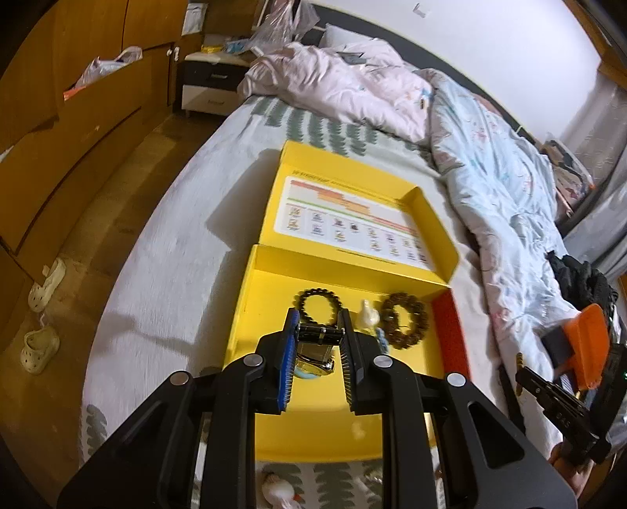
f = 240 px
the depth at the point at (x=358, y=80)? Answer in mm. 713 millimetres.
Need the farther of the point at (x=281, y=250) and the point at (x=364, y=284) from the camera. The point at (x=364, y=284).
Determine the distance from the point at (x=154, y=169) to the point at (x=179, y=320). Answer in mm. 1027 millimetres.
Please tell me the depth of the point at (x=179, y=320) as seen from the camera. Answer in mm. 260 millimetres.
